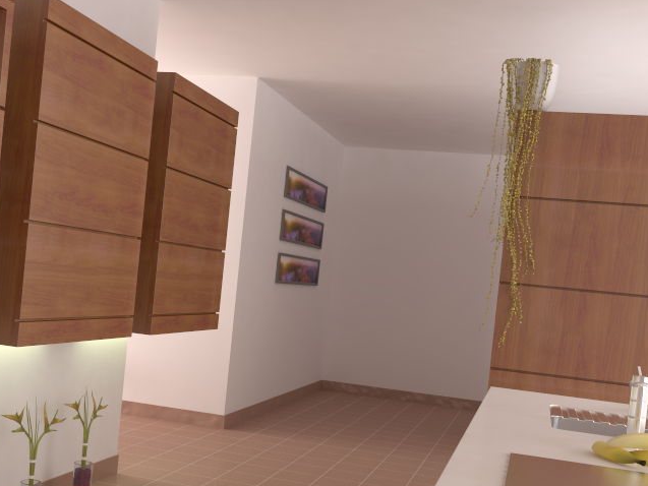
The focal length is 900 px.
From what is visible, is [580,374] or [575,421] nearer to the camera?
[575,421]

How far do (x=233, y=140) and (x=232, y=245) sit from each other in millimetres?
1555

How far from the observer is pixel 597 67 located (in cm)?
537

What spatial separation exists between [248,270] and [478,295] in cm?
313

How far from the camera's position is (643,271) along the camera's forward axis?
4.11 meters

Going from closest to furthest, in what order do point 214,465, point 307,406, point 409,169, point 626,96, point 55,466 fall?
point 55,466 → point 214,465 → point 626,96 → point 307,406 → point 409,169

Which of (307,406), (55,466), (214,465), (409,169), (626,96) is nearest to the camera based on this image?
(55,466)

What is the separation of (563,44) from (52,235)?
9.94 ft

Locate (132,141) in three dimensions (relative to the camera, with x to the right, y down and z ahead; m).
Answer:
(-0.79, -0.42, 3.73)

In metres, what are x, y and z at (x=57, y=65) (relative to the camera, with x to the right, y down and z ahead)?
(-0.92, -0.62, 3.12)

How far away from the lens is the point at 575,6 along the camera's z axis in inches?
170

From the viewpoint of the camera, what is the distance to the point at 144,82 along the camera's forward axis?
150 inches

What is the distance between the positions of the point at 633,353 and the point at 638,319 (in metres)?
0.15

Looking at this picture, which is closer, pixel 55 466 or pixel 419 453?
pixel 55 466

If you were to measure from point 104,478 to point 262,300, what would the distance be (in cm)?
267

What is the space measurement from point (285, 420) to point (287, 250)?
1.43 metres

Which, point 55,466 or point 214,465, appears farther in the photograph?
point 214,465

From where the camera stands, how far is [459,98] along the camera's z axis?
21.4 ft

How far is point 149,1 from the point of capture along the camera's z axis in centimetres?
462

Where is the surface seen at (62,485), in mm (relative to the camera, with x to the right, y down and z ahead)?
(-1222, 1134, 4092)

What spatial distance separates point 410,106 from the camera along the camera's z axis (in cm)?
695

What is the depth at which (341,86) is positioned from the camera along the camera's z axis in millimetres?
6484

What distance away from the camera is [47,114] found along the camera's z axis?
3.07 metres
